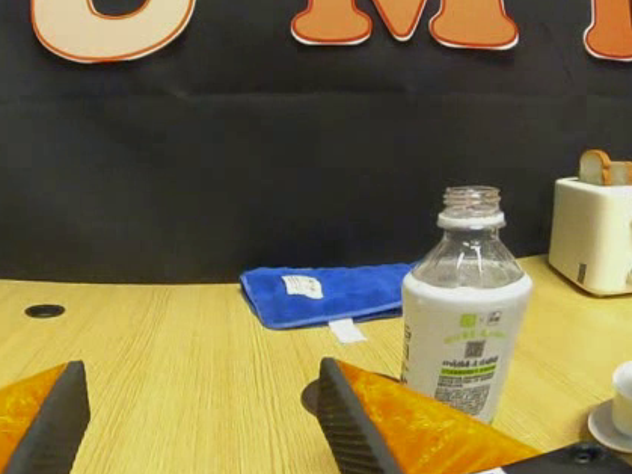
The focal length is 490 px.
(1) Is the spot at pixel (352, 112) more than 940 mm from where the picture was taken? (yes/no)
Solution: No
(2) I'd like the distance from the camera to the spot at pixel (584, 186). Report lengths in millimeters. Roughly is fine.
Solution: 683 mm
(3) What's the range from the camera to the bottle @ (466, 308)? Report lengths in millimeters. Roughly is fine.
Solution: 211 mm
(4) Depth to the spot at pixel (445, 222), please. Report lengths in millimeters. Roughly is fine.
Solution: 227 mm
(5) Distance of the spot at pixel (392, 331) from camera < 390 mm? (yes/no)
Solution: No
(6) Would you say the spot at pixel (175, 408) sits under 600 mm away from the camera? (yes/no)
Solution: Yes
